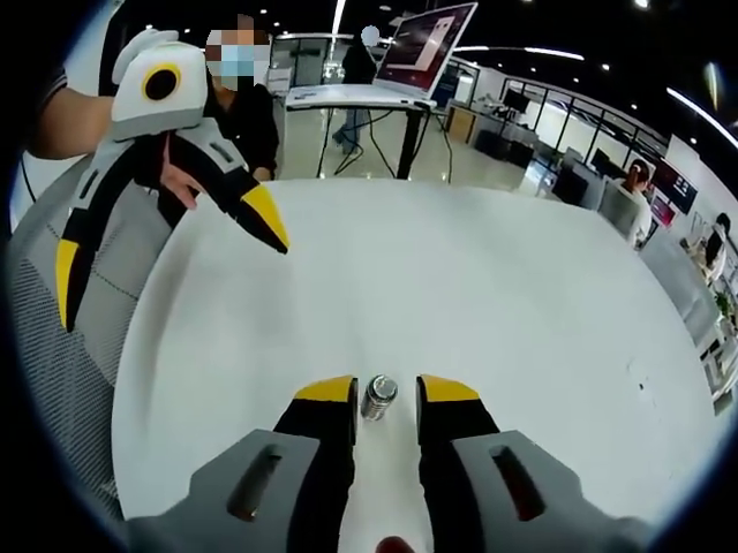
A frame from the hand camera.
Between the spot at pixel 198,171 and the spot at pixel 418,357, the one that comes first in depth is the spot at pixel 198,171.
In this image, the depth of the spot at pixel 411,235 is roughly 11.9 in.
The estimated depth of the spot at pixel 468,133 from the camera is 154.2 in.
Measured point to point, the spot at pixel 467,181 and the spot at pixel 468,133 are 84.4 in apart.
The distance from the camera to the spot at pixel 467,181 is 104.7 in.
The spot at pixel 358,293 appears at a camera distance of 8.8 in.
From where the picture was taken, the spot at pixel 268,228 is about 5.7 in away.
